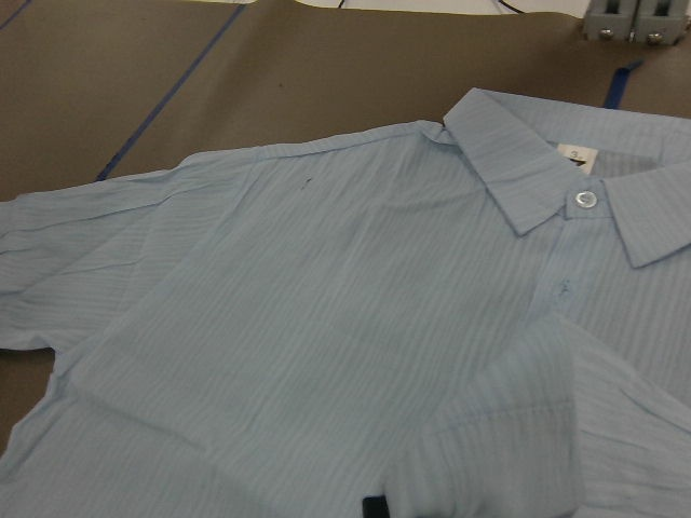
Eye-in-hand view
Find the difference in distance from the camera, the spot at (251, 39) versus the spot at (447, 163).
About 152 millimetres

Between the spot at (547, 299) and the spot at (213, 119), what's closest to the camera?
The spot at (547, 299)

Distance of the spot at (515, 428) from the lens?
About 227 millimetres

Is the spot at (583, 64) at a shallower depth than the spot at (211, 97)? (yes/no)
Yes

